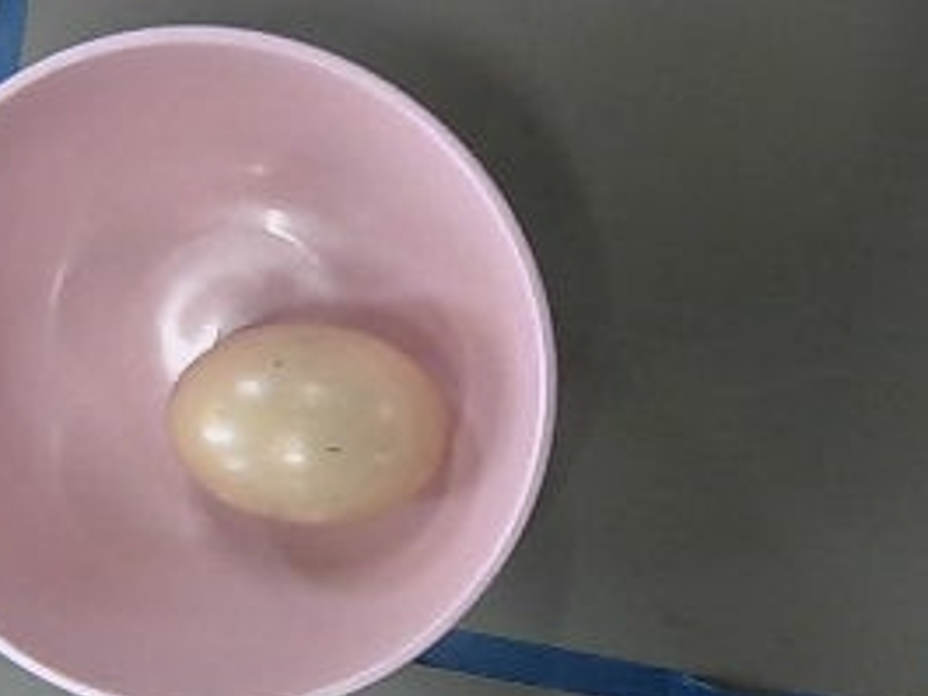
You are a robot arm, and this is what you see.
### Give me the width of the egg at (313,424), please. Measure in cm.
6 cm

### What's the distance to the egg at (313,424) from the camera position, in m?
0.33 m

